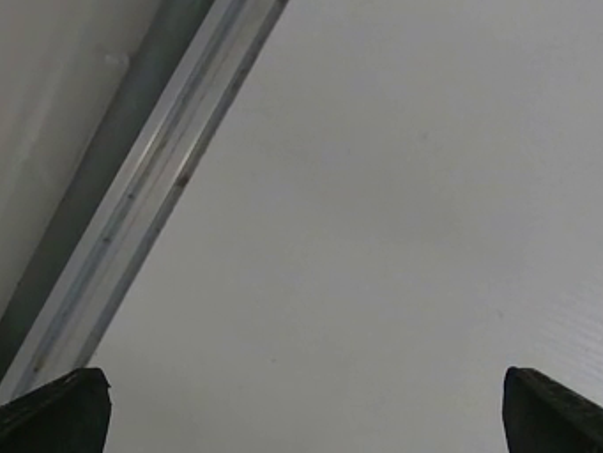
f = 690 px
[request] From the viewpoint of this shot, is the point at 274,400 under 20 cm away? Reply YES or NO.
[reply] NO
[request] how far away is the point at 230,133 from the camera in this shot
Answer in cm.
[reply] I'd say 38.6 cm.
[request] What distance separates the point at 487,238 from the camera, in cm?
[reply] The point at 487,238 sits about 34.8 cm away.
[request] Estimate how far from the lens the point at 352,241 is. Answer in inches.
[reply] 14.1 in.
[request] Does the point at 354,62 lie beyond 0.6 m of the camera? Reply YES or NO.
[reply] NO
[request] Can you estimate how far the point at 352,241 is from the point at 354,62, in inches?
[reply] Close to 3.9 in.
